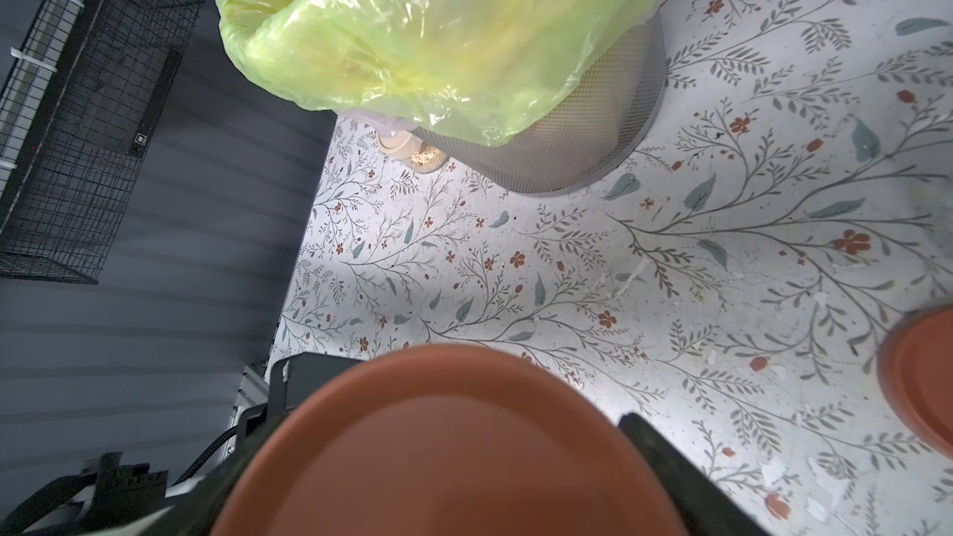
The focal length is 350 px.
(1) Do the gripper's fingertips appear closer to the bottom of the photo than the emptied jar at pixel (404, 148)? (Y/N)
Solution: Y.
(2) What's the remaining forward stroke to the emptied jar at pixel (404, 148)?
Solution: 36.7cm.
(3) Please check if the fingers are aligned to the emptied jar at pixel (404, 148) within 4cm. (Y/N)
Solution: N.
